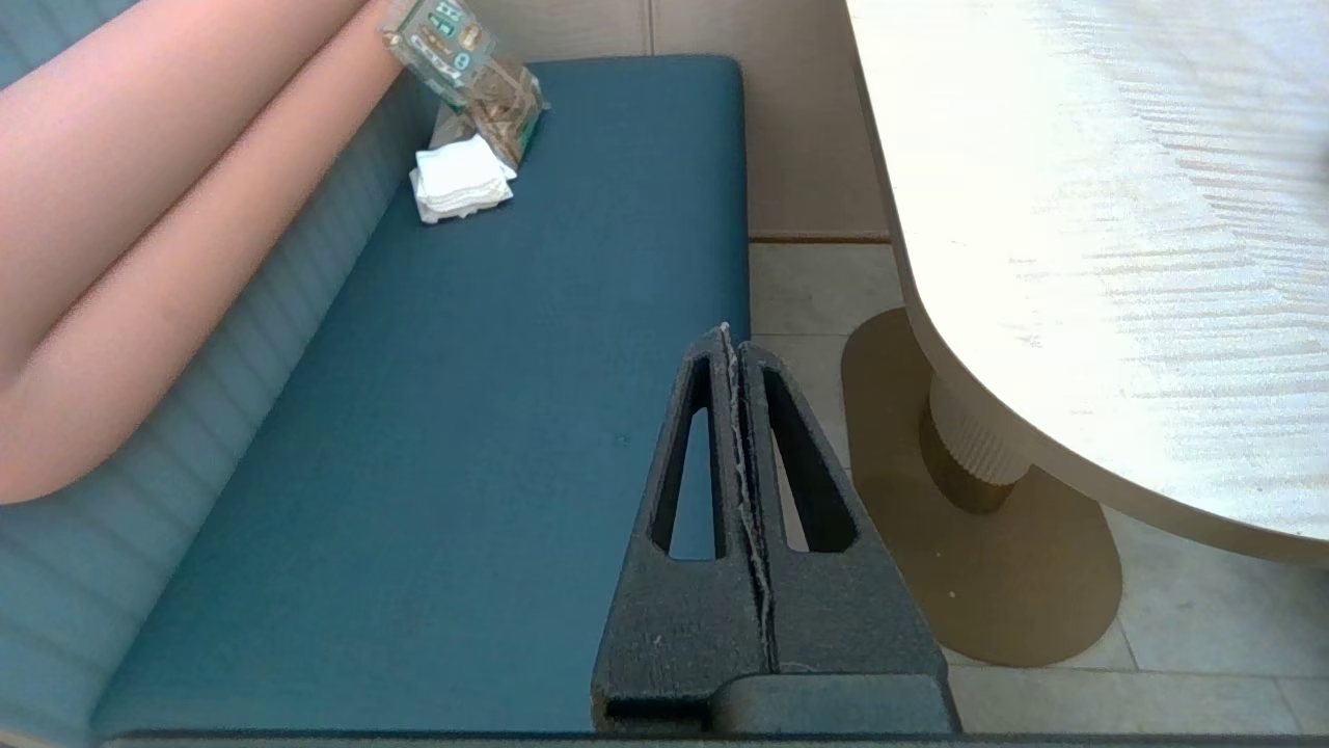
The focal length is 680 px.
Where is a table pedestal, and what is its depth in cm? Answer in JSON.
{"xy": [999, 538], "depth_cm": 115.7}
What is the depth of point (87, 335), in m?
0.543
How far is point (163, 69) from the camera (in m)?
0.623
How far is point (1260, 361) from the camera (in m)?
0.340
